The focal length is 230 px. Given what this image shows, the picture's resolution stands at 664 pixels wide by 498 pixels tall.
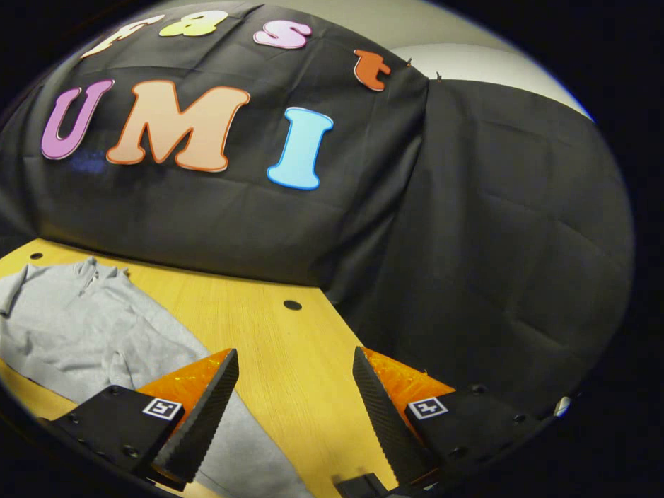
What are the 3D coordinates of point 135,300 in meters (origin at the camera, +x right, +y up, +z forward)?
(-0.391, -0.117, 0.319)

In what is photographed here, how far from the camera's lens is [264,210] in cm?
65.7

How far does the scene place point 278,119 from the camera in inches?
23.36

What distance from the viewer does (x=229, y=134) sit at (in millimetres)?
539

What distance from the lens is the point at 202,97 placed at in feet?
1.451

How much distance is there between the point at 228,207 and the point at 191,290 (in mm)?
292

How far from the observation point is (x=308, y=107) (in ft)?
2.058

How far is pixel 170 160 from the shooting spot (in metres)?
0.481

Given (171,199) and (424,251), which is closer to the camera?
(171,199)

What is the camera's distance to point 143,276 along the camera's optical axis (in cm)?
46.4

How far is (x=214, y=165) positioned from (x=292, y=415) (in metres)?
0.697

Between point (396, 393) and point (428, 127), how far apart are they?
1120 mm

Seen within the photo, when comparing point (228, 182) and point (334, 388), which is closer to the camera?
point (334, 388)

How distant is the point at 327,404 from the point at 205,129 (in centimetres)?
79.7

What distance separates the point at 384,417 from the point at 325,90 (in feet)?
3.020

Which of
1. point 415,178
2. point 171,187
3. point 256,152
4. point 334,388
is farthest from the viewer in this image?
point 415,178

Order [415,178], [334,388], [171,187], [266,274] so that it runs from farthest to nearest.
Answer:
1. [415,178]
2. [266,274]
3. [171,187]
4. [334,388]

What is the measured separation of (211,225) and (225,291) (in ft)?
0.751

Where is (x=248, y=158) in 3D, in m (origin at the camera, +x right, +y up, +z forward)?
(-0.237, 0.307, 0.593)

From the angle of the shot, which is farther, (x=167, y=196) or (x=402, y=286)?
(x=402, y=286)

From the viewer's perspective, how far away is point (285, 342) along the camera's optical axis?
0.440 m

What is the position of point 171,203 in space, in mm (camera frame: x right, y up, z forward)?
(-459, 158, 528)

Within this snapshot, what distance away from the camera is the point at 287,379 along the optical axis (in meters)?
0.331
